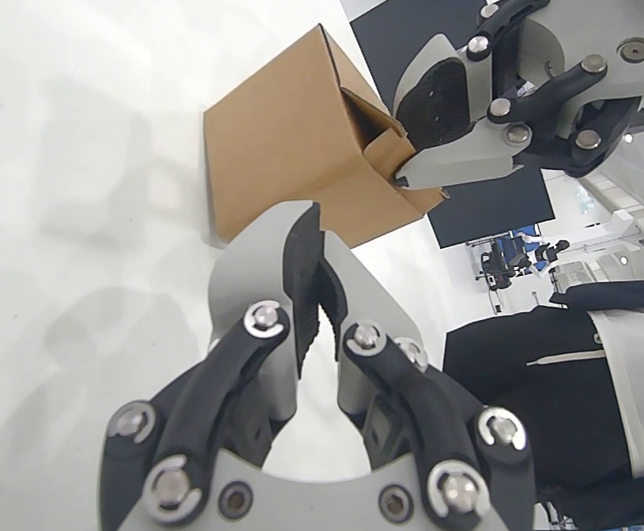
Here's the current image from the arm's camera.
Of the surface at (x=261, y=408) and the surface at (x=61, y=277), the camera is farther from the surface at (x=61, y=277).
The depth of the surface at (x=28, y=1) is 13.4cm.
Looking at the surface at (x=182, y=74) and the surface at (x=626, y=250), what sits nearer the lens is the surface at (x=182, y=74).
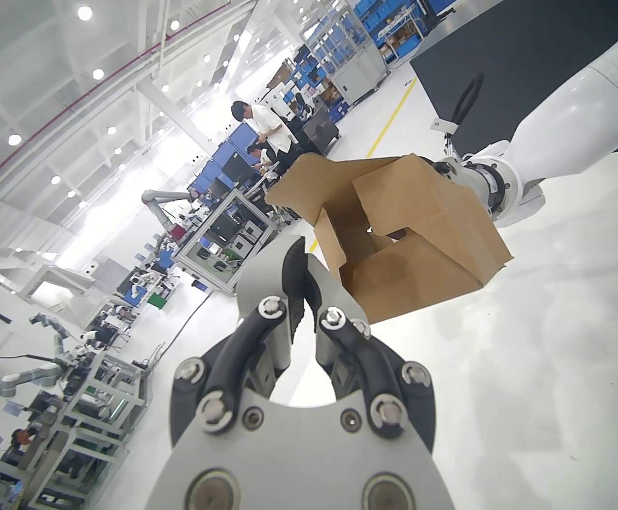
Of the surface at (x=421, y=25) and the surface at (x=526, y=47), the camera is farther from the surface at (x=421, y=25).
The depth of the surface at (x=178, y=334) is 374.1cm.
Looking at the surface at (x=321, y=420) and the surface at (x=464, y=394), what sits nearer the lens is the surface at (x=321, y=420).
